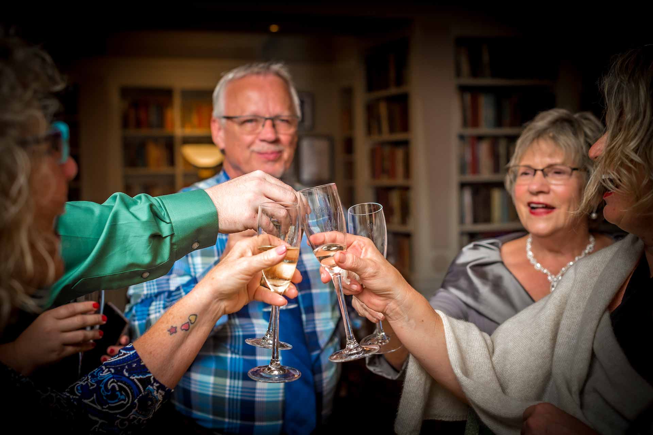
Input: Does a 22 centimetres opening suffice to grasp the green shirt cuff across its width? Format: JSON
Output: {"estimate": true}
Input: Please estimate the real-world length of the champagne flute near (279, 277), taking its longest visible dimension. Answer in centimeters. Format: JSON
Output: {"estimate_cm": 24.6}
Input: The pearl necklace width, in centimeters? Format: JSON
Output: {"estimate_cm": 12.6}
